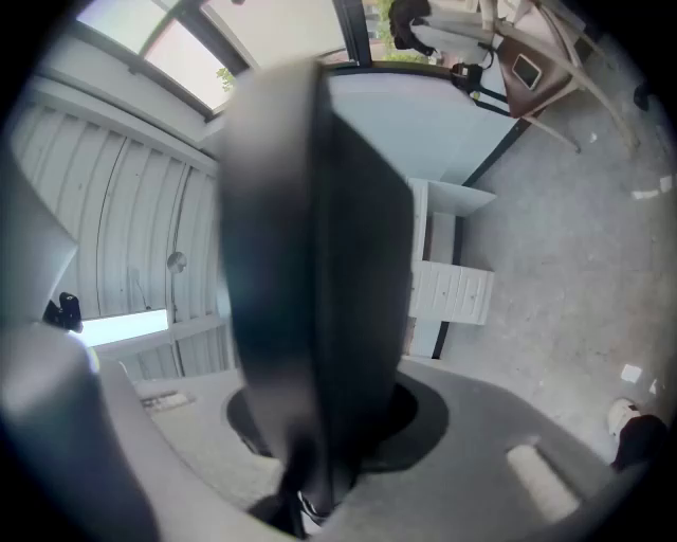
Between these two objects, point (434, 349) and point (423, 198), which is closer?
point (423, 198)

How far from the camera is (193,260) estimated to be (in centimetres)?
152.5

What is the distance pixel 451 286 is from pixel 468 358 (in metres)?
0.678

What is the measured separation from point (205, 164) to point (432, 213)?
2.573 m

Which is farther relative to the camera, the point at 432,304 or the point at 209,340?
the point at 209,340

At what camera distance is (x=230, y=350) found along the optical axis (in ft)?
6.073

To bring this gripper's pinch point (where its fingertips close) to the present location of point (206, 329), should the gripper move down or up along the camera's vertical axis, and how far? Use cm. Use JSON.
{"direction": "down", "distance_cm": 70.0}

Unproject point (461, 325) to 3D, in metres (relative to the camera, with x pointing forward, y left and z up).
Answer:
(1.238, -1.137, -0.505)

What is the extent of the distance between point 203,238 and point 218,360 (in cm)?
180.0

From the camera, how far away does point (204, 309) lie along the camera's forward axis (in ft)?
5.716

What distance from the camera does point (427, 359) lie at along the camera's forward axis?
150.0cm

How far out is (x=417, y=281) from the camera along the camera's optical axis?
40.23 inches

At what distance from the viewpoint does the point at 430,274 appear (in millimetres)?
1002

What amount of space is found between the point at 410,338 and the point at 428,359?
31.4cm

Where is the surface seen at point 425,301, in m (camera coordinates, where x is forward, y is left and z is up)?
(1.013, -0.591, -0.204)

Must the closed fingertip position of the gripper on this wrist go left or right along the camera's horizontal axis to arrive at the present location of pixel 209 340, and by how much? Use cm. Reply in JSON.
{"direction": "left", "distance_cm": 181.6}

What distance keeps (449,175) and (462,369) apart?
1748mm

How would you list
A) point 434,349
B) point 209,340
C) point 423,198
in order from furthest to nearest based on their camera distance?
point 209,340
point 434,349
point 423,198

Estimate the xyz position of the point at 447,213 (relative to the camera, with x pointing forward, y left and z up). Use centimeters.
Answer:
(145.9, -115.3, 62.1)

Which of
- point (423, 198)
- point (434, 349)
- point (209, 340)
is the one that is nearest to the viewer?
point (423, 198)

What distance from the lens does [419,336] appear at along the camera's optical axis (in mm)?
1590

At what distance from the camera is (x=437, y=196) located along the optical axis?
1153 millimetres

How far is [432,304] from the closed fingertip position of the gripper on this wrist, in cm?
111.8

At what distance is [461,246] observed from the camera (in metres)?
1.445

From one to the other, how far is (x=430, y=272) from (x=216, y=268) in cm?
249.2

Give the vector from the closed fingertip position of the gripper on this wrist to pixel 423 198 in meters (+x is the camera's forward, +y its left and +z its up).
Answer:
(0.877, -0.591, 0.562)
